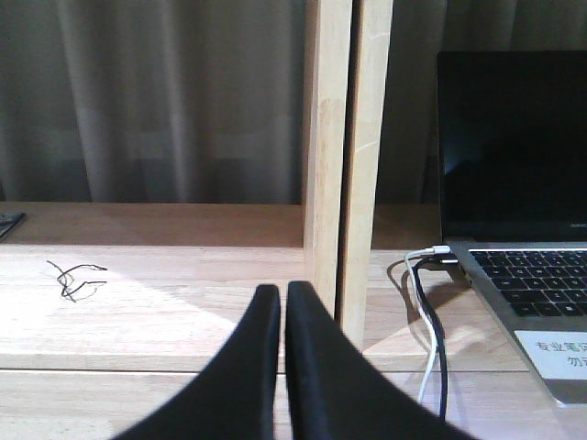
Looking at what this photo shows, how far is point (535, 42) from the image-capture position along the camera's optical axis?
0.62 meters

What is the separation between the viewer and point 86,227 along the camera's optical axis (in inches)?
21.59

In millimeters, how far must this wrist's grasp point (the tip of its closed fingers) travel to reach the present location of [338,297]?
224

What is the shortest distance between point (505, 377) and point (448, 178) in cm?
22.5

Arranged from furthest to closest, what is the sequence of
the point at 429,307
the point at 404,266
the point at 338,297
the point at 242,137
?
the point at 242,137
the point at 404,266
the point at 429,307
the point at 338,297

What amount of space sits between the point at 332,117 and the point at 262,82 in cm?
37.8

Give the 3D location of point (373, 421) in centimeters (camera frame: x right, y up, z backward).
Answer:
(1.2, -3.0, -6.2)

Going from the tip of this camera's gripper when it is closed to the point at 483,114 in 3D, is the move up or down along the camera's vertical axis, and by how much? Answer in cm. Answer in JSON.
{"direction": "up", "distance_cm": 13.0}

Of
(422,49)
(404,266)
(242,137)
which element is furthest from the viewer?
(242,137)

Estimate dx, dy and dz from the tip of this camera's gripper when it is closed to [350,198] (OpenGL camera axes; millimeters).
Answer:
(46, 32, -188)

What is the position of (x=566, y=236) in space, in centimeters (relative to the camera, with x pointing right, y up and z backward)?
(31.7, -3.8, -51.4)

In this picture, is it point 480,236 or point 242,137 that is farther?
point 242,137

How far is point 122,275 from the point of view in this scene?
0.44 metres

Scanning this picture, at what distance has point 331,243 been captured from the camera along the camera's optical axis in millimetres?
319

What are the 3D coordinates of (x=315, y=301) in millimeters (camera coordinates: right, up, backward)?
(6, -18, -81)

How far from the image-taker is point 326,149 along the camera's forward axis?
11.49 inches

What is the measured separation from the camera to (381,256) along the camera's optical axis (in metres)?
0.52

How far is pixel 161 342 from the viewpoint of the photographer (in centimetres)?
35.6

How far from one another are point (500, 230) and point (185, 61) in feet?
1.49

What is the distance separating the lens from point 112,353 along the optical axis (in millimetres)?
344

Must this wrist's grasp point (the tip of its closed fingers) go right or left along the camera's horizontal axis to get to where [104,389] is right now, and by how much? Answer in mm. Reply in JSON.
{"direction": "left", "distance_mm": 135}

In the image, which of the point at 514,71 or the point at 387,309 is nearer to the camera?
the point at 387,309

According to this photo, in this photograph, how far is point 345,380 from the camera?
72mm

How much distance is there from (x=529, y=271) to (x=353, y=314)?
0.22 metres

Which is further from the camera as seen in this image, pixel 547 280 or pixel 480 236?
pixel 480 236

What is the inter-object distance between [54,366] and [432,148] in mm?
542
